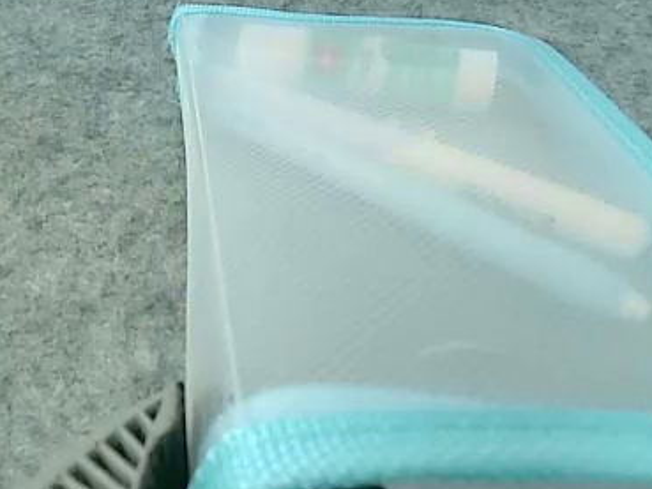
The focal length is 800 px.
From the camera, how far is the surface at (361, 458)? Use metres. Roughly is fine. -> 0.10m
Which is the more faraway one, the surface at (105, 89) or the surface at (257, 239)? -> the surface at (105, 89)
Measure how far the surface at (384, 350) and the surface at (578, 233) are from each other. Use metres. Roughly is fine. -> 0.07m
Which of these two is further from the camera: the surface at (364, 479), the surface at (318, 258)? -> the surface at (318, 258)
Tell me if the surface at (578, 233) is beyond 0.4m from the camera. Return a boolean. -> false
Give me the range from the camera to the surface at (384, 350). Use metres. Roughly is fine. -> 0.18m
